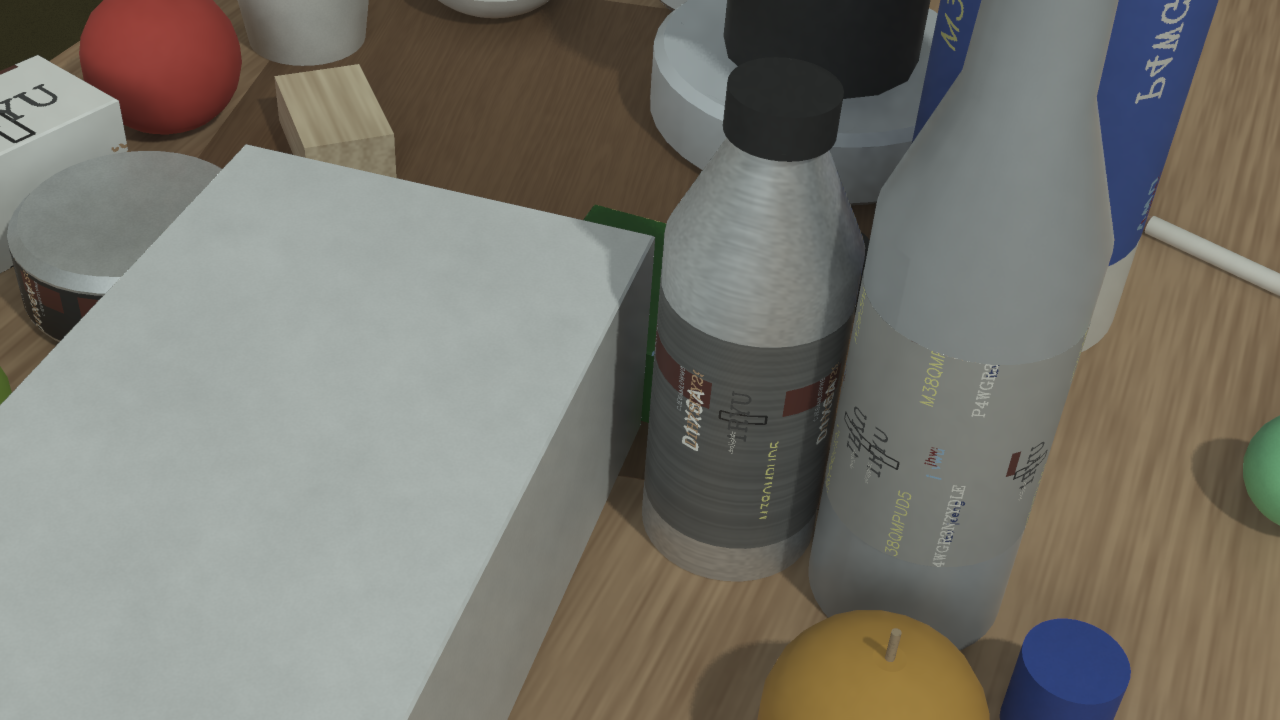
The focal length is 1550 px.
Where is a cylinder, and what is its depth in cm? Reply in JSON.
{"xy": [1067, 674], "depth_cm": 42.2}
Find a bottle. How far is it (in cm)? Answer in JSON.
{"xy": [753, 331], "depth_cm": 41.5}
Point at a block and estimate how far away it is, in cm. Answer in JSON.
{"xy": [336, 119], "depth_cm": 62.7}
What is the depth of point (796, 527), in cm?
47.4
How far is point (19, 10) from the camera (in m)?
2.473
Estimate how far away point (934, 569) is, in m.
0.436
